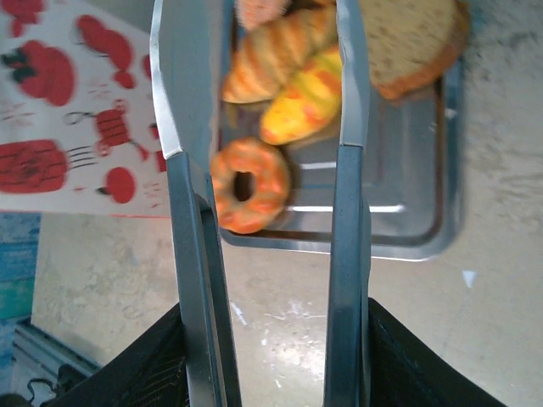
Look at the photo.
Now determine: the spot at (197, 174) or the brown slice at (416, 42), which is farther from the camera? brown slice at (416, 42)
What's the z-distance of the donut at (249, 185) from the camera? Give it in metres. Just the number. 0.385
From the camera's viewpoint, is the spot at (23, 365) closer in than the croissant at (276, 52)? No.
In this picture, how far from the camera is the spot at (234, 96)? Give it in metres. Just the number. 0.374
